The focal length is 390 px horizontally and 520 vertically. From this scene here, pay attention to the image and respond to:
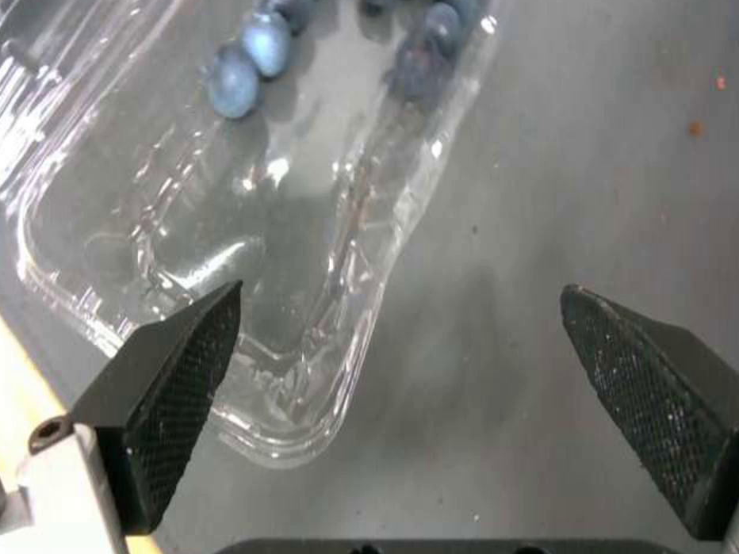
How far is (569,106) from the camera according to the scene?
0.626 ft

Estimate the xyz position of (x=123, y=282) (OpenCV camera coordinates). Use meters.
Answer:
(-0.085, 0.001, 0.132)

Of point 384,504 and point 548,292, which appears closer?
point 384,504

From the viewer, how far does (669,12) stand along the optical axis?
0.222 m

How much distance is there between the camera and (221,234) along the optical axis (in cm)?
14.2

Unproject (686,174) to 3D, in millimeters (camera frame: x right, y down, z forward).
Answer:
(162, -39, 196)

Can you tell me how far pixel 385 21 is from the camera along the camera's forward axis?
0.178m

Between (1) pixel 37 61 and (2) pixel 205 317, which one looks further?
(1) pixel 37 61

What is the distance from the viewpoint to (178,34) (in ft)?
0.509

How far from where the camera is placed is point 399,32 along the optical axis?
17.9cm

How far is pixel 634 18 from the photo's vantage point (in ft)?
0.706

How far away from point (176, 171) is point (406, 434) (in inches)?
4.45

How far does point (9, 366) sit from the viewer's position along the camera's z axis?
0.121m

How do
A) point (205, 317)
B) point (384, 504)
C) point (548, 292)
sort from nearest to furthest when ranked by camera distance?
point (205, 317) → point (384, 504) → point (548, 292)

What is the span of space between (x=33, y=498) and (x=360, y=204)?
11.8cm

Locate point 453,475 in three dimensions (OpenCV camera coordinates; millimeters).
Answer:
(31, 55, 141)

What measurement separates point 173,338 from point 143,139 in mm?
85

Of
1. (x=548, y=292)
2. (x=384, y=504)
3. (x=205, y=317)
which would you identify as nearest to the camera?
(x=205, y=317)

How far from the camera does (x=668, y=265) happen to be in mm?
181

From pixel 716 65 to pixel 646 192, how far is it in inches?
3.63

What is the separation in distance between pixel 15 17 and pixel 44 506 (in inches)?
6.11

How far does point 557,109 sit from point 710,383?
0.139 metres
